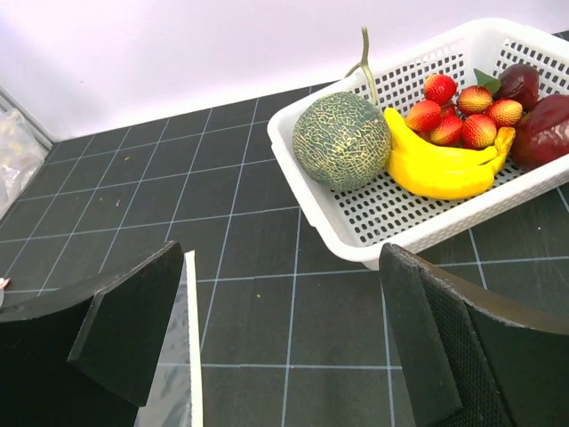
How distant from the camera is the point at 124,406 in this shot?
0.100 metres

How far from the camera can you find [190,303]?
0.448 metres

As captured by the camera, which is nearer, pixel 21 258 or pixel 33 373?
pixel 33 373

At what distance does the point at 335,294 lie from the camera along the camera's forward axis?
0.400 metres

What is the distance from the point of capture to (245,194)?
1.779 ft

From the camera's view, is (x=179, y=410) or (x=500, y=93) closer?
(x=179, y=410)

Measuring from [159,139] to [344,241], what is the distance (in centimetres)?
51.4

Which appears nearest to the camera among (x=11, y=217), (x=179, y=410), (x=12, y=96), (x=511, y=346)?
(x=511, y=346)

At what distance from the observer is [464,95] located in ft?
1.366

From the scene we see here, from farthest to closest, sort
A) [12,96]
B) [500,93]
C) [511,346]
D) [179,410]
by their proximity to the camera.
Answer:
[12,96], [500,93], [179,410], [511,346]

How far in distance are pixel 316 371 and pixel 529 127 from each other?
0.345m

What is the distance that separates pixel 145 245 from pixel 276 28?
43.5 centimetres

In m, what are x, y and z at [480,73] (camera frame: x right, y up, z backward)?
(0.232, 0.166, -0.411)

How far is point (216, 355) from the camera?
0.396 m

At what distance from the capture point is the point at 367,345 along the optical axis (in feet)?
1.167

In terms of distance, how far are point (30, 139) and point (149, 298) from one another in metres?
0.842

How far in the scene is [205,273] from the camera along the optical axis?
0.471m

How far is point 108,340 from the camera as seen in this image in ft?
0.297

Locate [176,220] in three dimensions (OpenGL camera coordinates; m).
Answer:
(-0.174, -0.011, -0.553)

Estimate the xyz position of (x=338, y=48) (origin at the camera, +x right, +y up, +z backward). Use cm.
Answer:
(9.6, 30.0, -63.2)

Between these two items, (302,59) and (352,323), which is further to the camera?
(302,59)

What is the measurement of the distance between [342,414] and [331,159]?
25.6cm

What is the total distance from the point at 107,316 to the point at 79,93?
834 millimetres
